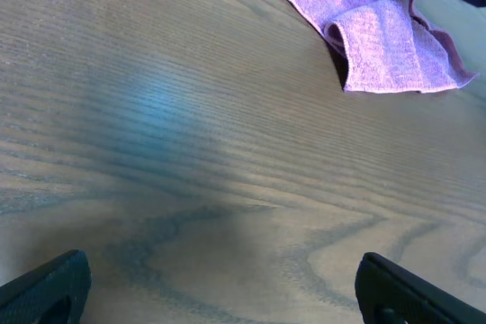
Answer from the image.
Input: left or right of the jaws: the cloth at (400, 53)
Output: Right
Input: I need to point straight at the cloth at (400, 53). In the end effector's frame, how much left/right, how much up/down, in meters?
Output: Right: 0.210 m, up: 0.038 m
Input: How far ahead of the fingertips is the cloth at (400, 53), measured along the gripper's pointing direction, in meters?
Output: 0.287 m
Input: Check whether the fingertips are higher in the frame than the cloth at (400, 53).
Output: No
